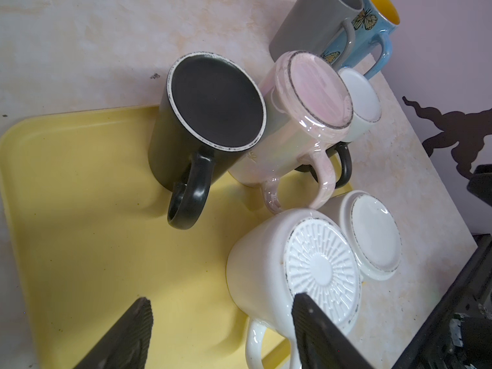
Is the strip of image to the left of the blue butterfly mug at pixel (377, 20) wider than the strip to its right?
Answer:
yes
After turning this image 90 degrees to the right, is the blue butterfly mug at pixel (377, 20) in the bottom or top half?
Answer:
bottom
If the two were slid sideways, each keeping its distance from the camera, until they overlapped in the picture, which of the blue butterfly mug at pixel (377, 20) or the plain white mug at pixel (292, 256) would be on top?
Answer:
the plain white mug
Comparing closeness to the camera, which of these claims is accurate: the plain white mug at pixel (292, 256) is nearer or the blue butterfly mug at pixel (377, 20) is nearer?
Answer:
the plain white mug is nearer
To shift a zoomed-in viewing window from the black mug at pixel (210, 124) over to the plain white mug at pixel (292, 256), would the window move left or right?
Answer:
right
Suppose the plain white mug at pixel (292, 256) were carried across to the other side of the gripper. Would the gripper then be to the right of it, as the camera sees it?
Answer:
yes
